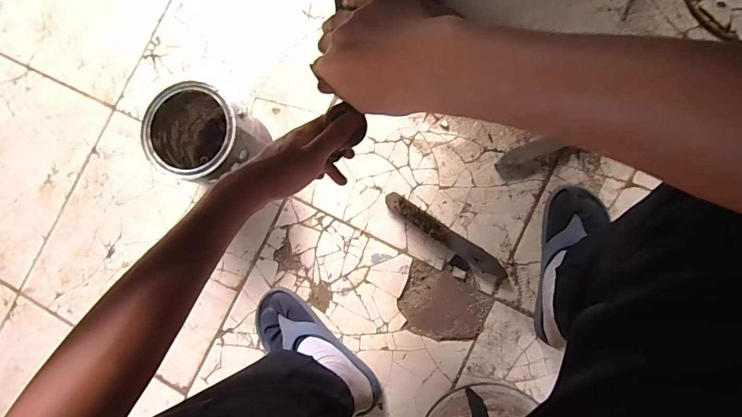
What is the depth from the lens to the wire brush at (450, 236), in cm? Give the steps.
Edges: (385, 196), (507, 277)
Real size parallel to the image plane ≈ 25.1 cm
Size in pixels = √((507 - 385)² + (277 - 196)²) = 146 px
Focal length ≈ 380 px
Depth = focal length × real size / size in pixels = 380 × 25.1 / 146 = 65.3 cm
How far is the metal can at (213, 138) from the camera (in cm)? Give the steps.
Edges: (154, 97), (243, 162)
Real size parallel to the image plane ≈ 19.0 cm
Size in pixels = √((243 - 154)² + (162 - 97)²) = 110 px
Depth = focal length × real size / size in pixels = 380 × 19.0 / 110 = 65.6 cm
